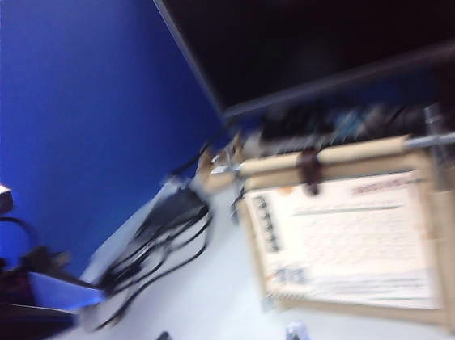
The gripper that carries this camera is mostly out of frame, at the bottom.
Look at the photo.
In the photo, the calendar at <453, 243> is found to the right of the gripper.
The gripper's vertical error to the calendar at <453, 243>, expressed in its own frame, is 0.092 m down.
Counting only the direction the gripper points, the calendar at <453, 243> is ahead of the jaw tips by 0.153 m.
